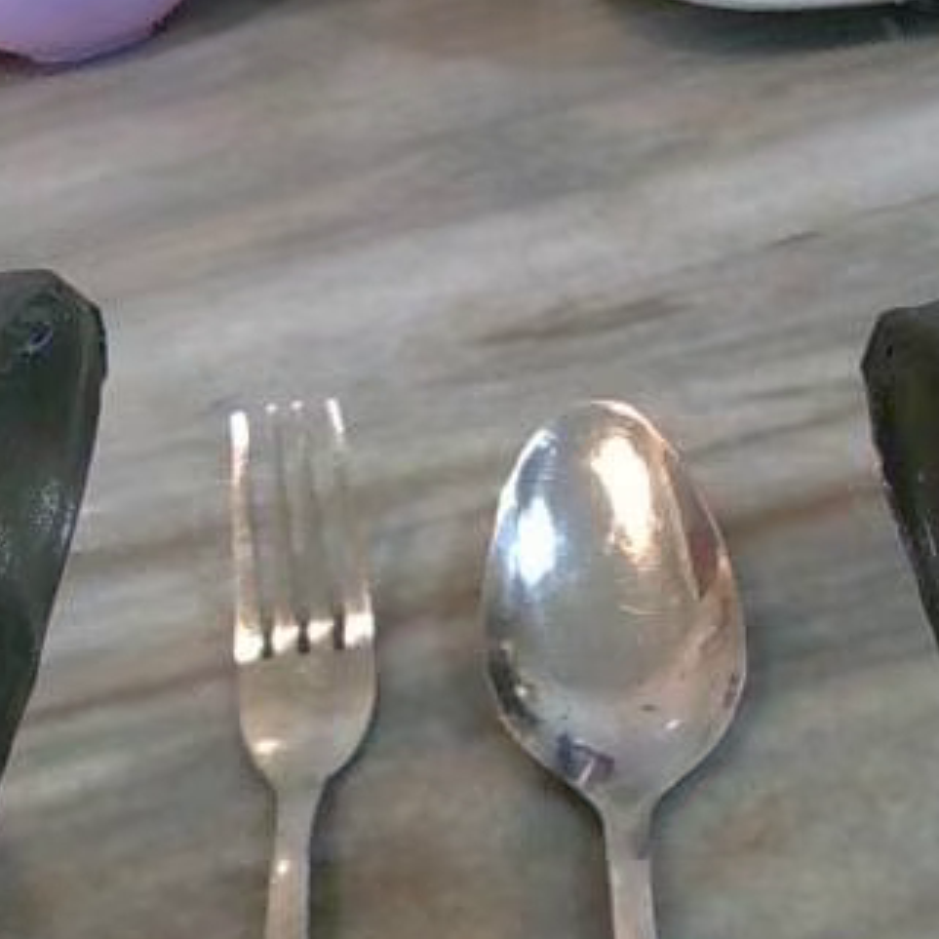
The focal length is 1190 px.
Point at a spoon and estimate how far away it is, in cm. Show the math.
Position in the image: (618, 627)
Opposite edges: (498, 718), (738, 706)
Span in pixels = √((738 − 498)² + (718 − 706)²) = 240 px
True span ≈ 3.5 cm
Depth = focal length × true span ÷ span in pixels = 1190 × 3.5 ÷ 240 = 17.4 cm
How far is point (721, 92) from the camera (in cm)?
36.1
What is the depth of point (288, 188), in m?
0.360
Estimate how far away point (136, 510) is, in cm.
24.2
